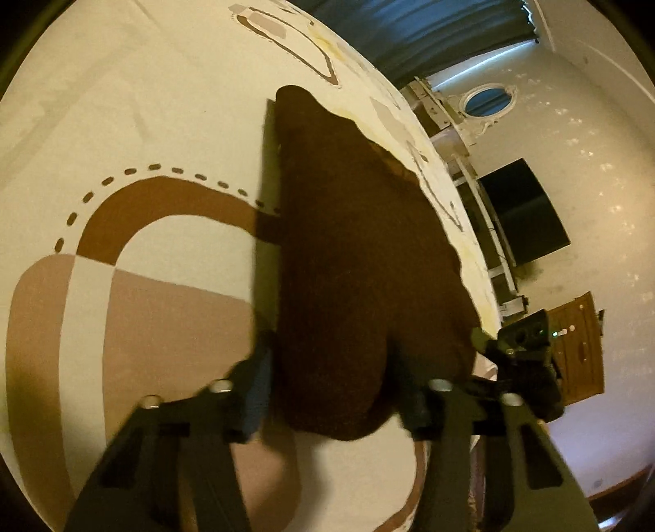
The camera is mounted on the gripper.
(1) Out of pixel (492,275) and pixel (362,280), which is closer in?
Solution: Pixel (362,280)
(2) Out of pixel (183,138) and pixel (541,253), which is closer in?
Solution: Pixel (183,138)
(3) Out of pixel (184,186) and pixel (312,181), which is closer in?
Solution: Pixel (184,186)
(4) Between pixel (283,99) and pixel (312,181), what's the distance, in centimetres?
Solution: Roughly 11.9 cm
